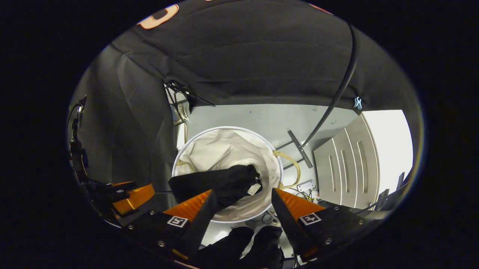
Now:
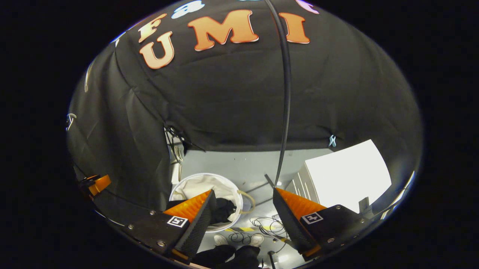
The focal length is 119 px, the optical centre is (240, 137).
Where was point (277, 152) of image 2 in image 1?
[300, 106]
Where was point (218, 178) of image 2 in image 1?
[240, 132]
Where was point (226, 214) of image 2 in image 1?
[246, 186]
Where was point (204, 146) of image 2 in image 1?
[214, 99]
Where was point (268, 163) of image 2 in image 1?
[291, 118]
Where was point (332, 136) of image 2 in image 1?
[358, 98]
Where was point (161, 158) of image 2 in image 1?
[163, 120]
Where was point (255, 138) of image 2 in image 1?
[276, 88]
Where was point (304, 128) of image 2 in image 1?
[332, 83]
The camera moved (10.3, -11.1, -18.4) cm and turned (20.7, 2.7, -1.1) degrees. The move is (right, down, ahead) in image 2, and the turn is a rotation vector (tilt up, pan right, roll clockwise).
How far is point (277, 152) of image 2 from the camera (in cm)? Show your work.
In image 1: (300, 106)
Lens distortion: too large to triangulate
Estimated depth: about 118.3 cm
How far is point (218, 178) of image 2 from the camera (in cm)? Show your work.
In image 1: (240, 132)
Lens distortion: too large to triangulate
Estimated depth: about 58.0 cm
